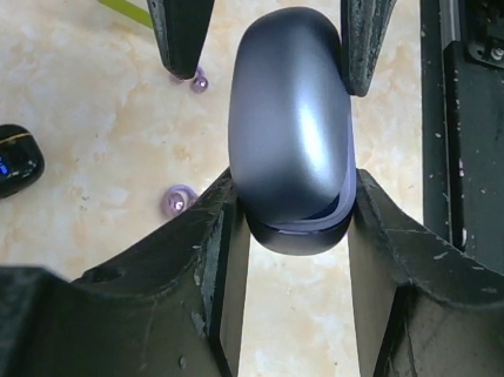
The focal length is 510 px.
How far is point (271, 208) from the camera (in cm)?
11.1
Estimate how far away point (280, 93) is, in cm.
11.5
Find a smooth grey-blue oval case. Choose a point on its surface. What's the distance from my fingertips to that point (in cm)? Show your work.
Where the fingertips would meet: at (297, 183), depth ≈ 14.9 cm
Smooth grey-blue oval case: at (290, 118), depth ≈ 11.2 cm
Ahead = object depth - fingertip depth = 11.2 - 14.9 = -3.7 cm
Right of the fingertips ≈ -0.1 cm
Down from the fingertips ≈ -1.9 cm
Straight-line distance = √(ahead² + right² + down²) = √((-3.7)² + (-0.1)² + (-1.9)²) = 4.2 cm
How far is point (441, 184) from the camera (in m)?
0.467
